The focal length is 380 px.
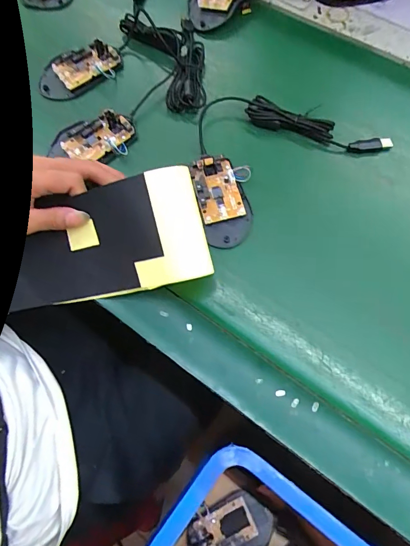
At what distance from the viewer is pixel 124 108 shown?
18.40 inches

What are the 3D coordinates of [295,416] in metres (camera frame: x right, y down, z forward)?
(0.079, 0.125, 0.331)

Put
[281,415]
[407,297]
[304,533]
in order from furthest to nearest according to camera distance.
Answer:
[407,297]
[304,533]
[281,415]

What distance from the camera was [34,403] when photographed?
0.437 m

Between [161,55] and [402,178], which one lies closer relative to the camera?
[402,178]

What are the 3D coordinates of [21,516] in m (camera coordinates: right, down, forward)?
(-0.186, 0.248, 0.386)

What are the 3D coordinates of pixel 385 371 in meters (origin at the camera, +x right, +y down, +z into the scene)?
(0.313, 0.171, 0.660)

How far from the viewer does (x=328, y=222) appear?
21.12 inches

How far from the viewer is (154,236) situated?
0.342 meters

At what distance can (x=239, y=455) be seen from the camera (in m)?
0.382

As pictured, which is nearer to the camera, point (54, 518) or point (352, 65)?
point (54, 518)

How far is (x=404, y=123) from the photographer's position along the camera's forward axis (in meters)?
0.438

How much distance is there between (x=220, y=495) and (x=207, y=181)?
39.3 cm

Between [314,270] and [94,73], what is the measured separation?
0.429 m

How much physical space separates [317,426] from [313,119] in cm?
32.3

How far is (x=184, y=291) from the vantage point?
0.376 metres

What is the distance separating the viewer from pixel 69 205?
0.365m

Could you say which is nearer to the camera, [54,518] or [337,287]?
[54,518]

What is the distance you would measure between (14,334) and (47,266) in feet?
0.518

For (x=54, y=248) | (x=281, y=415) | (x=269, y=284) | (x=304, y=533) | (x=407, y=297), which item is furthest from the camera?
(x=269, y=284)

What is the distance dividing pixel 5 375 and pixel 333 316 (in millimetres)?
510

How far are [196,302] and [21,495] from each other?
270mm

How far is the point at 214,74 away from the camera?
1.587 ft
